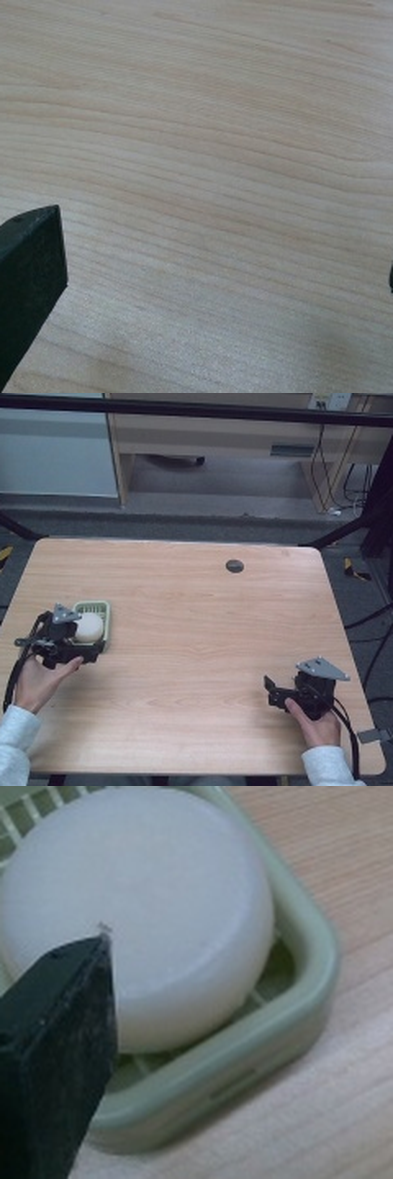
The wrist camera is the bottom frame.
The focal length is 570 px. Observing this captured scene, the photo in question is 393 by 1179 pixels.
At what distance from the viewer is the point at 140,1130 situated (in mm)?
139

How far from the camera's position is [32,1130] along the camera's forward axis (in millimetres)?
71

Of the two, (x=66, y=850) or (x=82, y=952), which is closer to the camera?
(x=82, y=952)

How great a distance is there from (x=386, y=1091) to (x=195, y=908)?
7.8 centimetres

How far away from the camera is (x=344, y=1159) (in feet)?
0.505

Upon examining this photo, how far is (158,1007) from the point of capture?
0.418 ft

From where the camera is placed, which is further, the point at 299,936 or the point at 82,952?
the point at 299,936

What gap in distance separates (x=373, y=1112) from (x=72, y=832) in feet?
0.361

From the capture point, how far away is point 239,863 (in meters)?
0.135

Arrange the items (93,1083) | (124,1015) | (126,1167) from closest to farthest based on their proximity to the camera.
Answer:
(93,1083) < (124,1015) < (126,1167)

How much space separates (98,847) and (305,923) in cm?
5.4

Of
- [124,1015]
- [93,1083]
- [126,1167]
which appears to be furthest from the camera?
[126,1167]

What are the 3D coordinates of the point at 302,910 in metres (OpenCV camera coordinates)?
(0.027, -0.018, 0.143)

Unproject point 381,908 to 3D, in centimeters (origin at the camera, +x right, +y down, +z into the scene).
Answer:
(6.1, -2.5, 18.2)

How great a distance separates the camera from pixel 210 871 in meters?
0.134

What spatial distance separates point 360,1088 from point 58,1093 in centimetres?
10.6

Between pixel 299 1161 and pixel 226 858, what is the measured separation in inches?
3.27

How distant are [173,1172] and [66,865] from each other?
0.085 metres

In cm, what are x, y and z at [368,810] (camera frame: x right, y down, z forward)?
(6.2, -6.2, 19.8)

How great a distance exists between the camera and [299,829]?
197 millimetres

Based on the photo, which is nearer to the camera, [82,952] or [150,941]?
[82,952]

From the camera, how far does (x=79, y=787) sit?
0.187m

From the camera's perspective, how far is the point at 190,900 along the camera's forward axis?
0.132 metres
